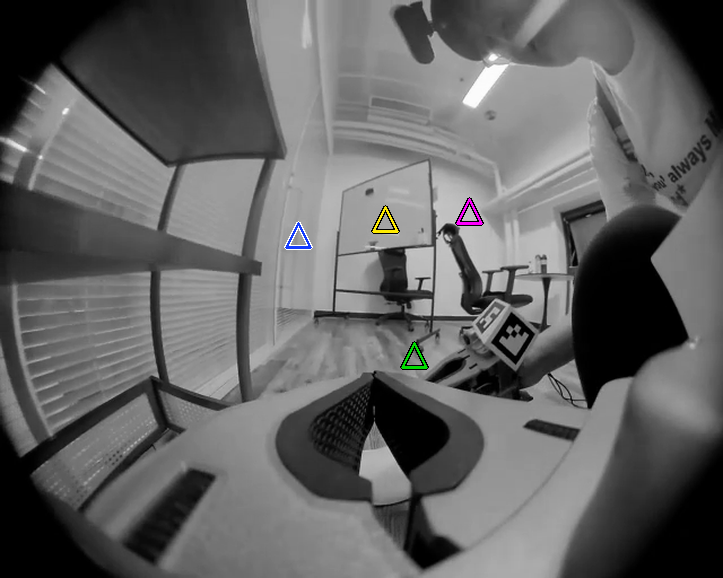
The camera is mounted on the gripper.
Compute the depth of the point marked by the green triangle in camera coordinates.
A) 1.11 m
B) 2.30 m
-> A
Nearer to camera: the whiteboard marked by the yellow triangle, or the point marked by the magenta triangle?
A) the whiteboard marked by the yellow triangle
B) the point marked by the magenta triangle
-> A
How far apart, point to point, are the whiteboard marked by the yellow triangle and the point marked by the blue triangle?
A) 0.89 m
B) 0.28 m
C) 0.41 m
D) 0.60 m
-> A
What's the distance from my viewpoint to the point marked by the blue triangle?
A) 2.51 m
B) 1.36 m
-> B
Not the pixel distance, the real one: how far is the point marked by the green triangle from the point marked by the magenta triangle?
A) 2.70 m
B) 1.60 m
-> A
